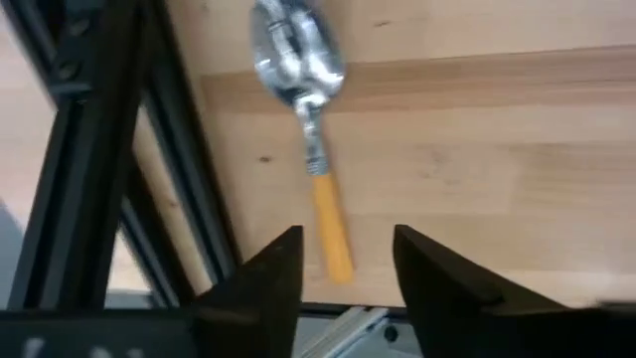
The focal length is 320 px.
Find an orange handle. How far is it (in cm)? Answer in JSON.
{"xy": [325, 192], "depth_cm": 21.8}
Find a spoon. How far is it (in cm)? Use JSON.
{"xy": [299, 66], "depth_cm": 17.0}
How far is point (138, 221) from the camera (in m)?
0.23
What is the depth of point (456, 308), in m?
0.06
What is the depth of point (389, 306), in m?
0.27
